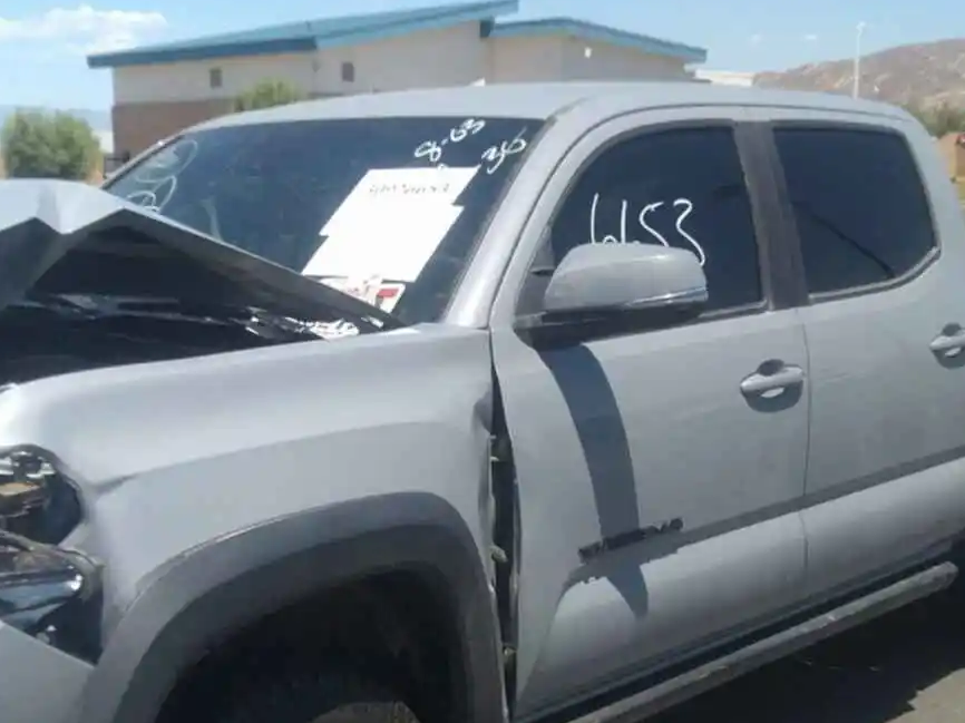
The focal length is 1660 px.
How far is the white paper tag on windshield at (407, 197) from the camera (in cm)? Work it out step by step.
Edges: (320, 234), (476, 167)
Real span ≈ 40.8 cm
Span in the image = √((476 - 320)² + (234 - 167)²) = 170 px
Distance = focal length × real span / span in the image = 1660 × 40.8 / 170 = 398.4 cm
